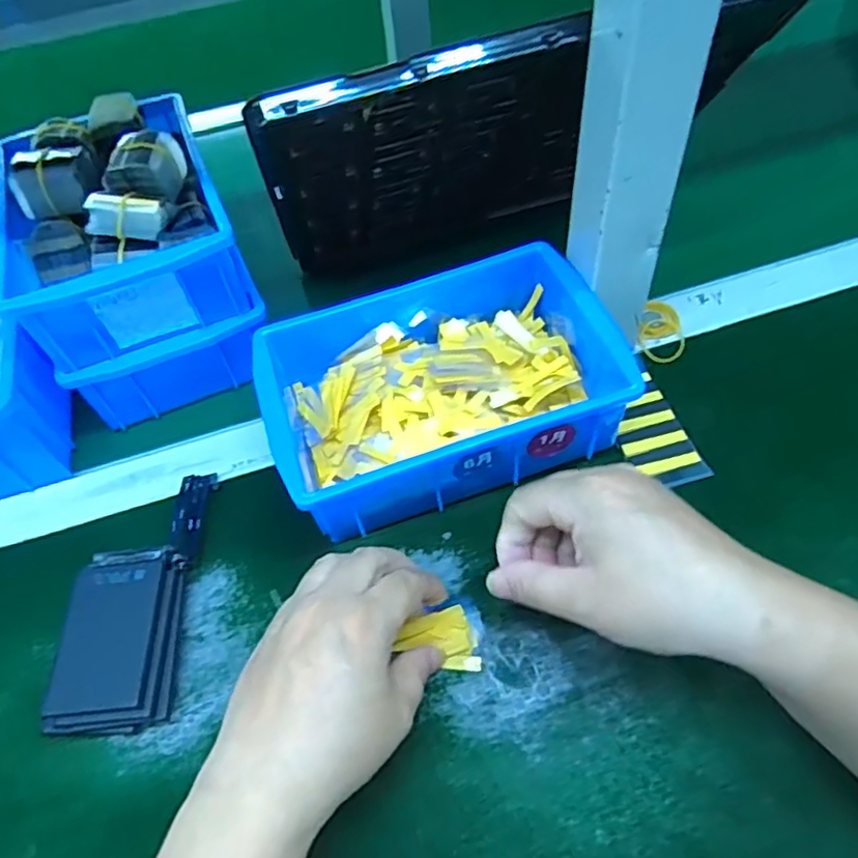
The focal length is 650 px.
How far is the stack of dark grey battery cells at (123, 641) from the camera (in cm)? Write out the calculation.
Edges: (126, 550), (106, 735)
Real size ≈ 9.8 cm
Size in pixels = sqrt((126 - 106)^2 + (735 - 550)^2) = 186 px
Distance from the camera = focal length * real size / size in pixels = 650 * 9.8 / 186 = 34.2 cm
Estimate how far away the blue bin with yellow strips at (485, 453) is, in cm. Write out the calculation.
Edges: (268, 445), (619, 329)
Real size ≈ 22.9 cm
Size in pixels = sqrt((619 - 268)^2 + (445 - 329)^2) = 370 px
Distance from the camera = focal length * real size / size in pixels = 650 * 22.9 / 370 = 40.2 cm
